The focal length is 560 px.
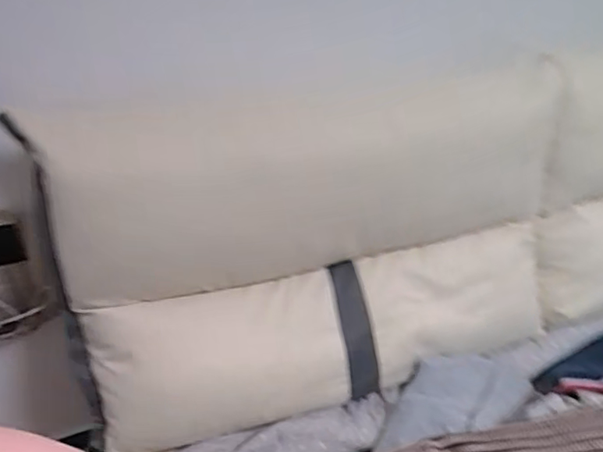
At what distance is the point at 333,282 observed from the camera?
108.7 centimetres

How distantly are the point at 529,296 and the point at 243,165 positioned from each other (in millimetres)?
693

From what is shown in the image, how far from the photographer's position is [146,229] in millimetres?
950

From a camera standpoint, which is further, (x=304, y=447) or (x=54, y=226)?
(x=304, y=447)

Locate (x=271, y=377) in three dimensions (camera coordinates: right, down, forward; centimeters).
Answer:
(-5.5, 28.6, 103.0)

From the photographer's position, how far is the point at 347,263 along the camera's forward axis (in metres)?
1.09

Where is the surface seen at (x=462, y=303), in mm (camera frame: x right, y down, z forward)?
(327, 158, 1113)

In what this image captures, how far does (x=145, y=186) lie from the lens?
0.92m

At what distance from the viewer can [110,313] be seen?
3.144ft

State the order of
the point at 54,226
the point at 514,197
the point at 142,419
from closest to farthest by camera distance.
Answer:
the point at 54,226
the point at 142,419
the point at 514,197

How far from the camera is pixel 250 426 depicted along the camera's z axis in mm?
1030

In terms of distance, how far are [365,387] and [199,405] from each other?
32.8 cm

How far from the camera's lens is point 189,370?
100.4 centimetres

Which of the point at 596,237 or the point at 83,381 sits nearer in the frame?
the point at 83,381

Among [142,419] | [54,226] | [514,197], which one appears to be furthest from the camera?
[514,197]

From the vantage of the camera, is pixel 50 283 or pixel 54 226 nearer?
pixel 54 226

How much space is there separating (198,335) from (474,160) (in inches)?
23.64

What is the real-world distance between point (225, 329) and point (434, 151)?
49.9 centimetres

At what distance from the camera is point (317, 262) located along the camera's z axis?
1.09 meters

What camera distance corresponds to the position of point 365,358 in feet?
3.44

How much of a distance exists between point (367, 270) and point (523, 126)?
1.247 ft

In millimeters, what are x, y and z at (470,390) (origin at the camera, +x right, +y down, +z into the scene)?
(342, 331, 1082)

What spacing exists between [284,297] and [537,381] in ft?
1.83
